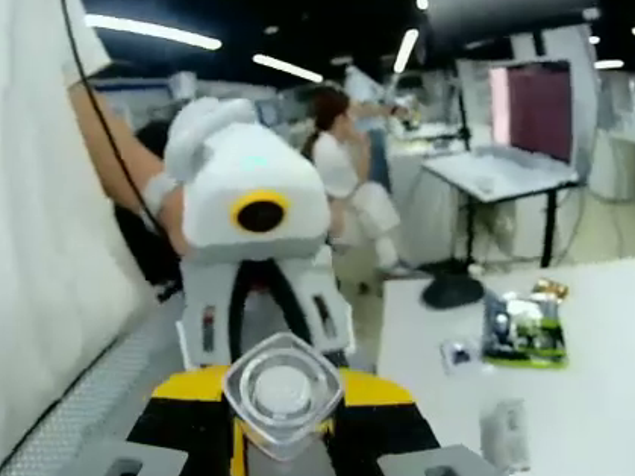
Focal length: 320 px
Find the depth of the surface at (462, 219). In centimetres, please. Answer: 174
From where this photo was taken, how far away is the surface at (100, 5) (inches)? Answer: 72
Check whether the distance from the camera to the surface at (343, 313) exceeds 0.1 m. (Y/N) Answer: Y
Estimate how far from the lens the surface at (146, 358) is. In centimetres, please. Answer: 16
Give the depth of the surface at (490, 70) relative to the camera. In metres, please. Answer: 0.71
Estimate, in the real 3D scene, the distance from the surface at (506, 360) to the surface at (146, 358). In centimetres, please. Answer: 37
